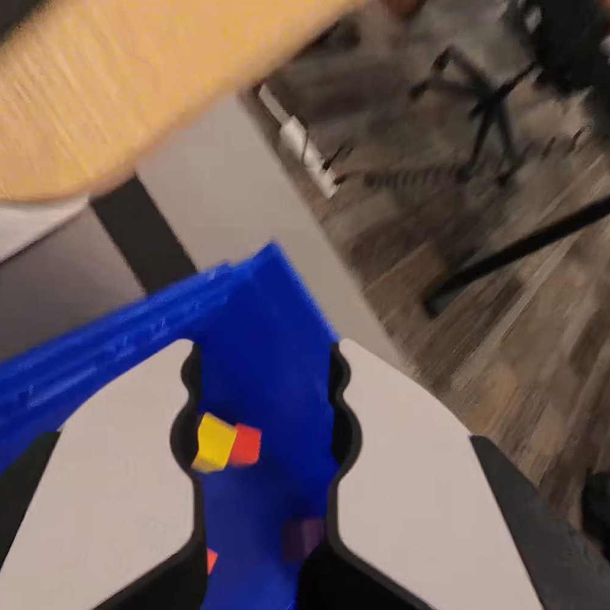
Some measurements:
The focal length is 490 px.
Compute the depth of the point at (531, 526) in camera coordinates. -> 74 mm.
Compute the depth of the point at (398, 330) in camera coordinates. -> 1674 mm.
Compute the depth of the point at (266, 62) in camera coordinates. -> 126 mm.
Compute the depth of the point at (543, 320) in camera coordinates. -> 2368 mm.
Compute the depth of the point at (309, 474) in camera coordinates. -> 313 mm.
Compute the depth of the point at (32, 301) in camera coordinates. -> 275 mm.
